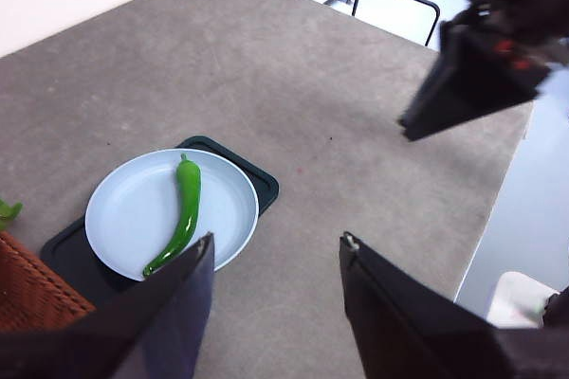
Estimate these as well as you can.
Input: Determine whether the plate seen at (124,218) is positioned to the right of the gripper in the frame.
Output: No
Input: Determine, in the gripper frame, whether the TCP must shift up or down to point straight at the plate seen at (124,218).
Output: Down
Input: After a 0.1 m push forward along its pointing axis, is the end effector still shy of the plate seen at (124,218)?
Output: Yes
